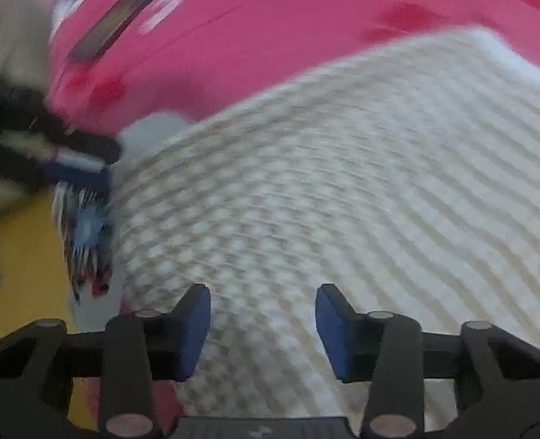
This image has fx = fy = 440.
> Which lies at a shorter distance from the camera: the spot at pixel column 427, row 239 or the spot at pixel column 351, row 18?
spot at pixel column 427, row 239
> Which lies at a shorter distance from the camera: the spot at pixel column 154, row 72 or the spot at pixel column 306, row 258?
spot at pixel column 306, row 258
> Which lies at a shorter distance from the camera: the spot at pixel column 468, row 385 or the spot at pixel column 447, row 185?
spot at pixel column 468, row 385
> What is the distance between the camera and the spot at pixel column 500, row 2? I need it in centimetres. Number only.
33.8
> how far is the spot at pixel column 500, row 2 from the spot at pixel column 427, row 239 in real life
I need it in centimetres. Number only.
26.8
